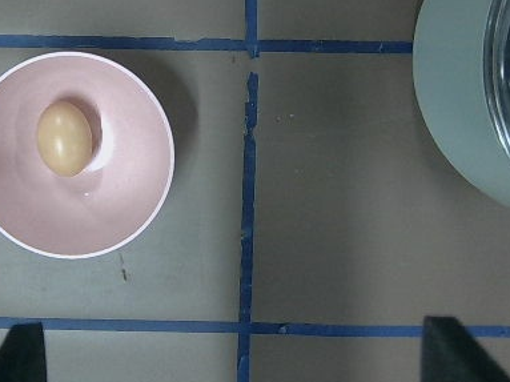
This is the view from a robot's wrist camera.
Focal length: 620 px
how far should the hand go to the side and up or down to be in front of the egg at (65, 148) 10 centimeters to the left; 0 centimeters up
Determine if the end effector, advanced 16 centimeters along its pointing direction, would still be short of the egg at (65, 148). Yes
